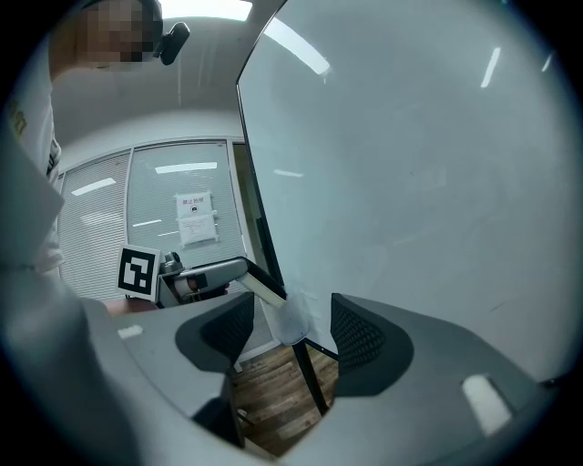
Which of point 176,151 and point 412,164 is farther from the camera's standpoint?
point 176,151

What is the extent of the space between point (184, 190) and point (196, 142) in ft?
1.959

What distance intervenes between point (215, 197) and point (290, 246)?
1.261 metres

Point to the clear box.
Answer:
[294,319]

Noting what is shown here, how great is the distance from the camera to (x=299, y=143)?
0.194m

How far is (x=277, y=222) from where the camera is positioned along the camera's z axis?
0.284 meters

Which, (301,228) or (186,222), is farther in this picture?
(186,222)

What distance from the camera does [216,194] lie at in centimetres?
122.8

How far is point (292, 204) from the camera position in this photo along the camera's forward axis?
0.234m

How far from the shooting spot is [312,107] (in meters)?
0.157

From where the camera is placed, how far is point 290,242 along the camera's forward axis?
26.0cm

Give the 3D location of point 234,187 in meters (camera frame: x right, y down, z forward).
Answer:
(-0.596, -0.445, 1.326)

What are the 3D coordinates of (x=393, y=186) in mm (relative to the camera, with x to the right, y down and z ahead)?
(95, -42, 110)

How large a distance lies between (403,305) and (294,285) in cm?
20.0

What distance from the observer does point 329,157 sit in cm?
16.0

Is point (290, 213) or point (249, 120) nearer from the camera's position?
point (290, 213)

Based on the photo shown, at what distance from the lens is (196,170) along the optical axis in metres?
1.156

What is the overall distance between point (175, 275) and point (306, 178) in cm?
22.8
